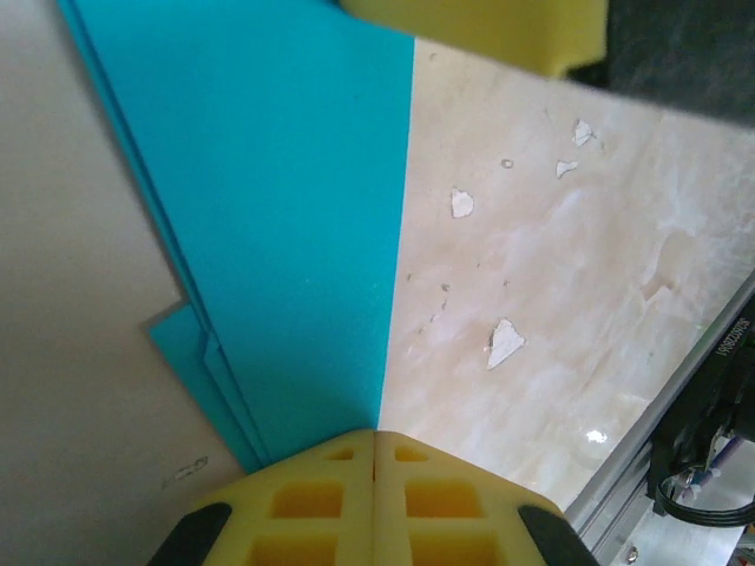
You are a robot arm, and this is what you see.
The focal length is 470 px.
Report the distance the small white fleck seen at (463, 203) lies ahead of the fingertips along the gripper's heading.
Roughly 2.4 cm
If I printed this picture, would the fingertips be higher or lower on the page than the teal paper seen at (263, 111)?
Lower
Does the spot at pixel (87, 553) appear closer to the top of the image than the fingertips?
No
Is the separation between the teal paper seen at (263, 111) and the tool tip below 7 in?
Yes
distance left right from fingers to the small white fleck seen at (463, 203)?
1.8 cm to the right
